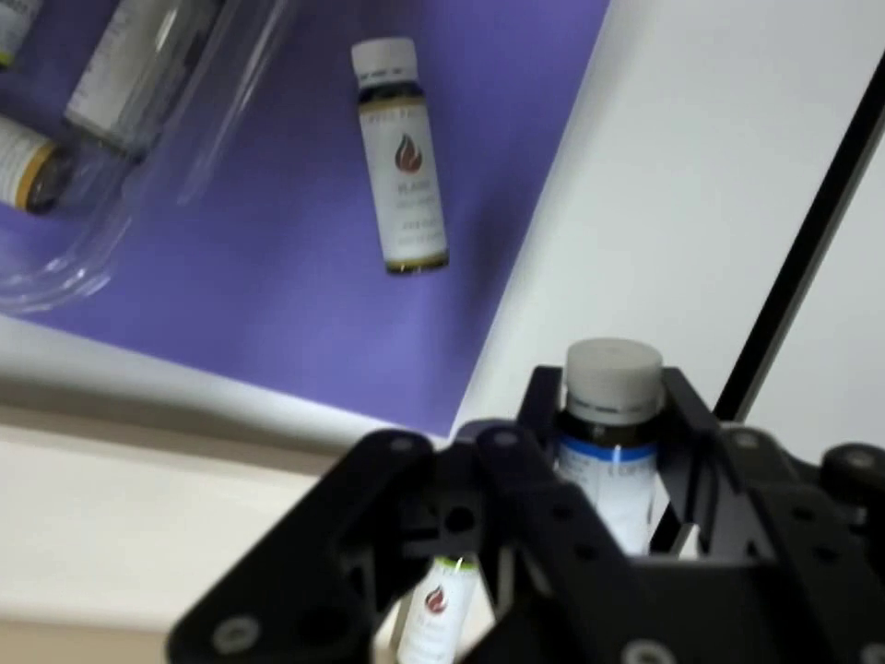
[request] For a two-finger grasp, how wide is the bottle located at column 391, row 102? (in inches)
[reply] 0.9 in
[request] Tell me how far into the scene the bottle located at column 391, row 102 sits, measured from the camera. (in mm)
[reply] 223 mm
